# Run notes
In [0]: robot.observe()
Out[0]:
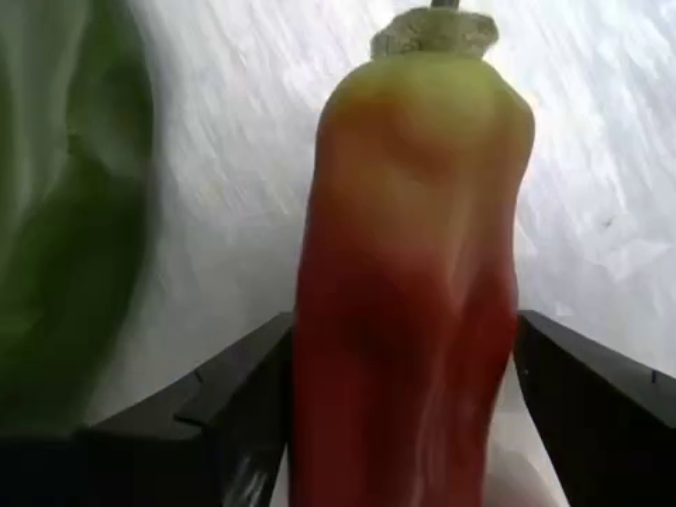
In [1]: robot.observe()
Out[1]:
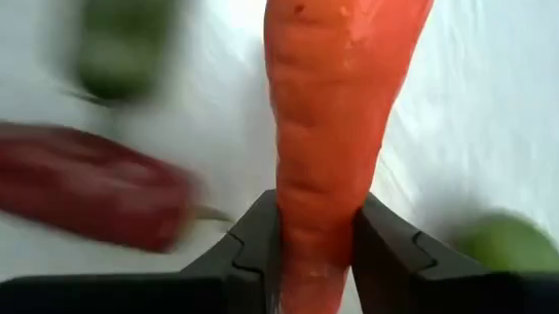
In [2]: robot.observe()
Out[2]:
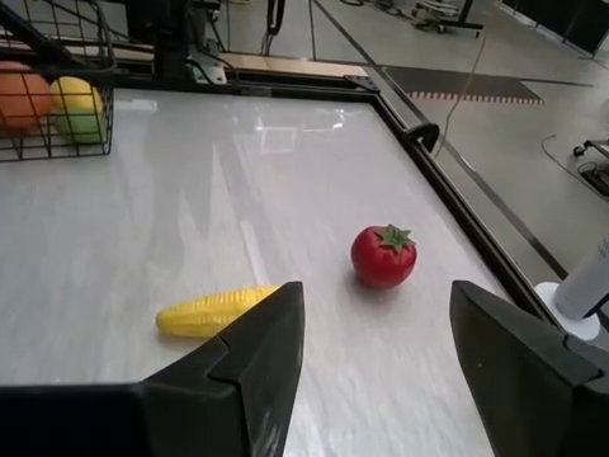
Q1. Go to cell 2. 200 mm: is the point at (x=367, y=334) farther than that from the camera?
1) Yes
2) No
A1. 1

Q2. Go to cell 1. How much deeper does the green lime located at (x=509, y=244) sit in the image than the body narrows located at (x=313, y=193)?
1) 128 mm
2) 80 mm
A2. 2

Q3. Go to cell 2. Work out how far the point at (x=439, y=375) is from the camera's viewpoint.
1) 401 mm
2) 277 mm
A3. 1

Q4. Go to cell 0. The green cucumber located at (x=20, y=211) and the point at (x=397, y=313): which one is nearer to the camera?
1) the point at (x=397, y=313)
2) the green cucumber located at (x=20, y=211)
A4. 1

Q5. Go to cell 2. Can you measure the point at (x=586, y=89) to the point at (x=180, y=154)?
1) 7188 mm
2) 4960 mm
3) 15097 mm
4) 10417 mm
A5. 2

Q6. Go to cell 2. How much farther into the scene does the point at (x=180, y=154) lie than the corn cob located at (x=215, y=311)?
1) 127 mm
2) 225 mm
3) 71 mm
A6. 2

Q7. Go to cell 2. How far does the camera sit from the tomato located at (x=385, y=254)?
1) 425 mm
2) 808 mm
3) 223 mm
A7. 1

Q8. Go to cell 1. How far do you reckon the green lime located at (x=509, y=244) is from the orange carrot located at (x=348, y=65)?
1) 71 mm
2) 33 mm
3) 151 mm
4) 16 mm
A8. 3

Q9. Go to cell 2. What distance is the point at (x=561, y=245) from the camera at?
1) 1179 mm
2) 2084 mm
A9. 2

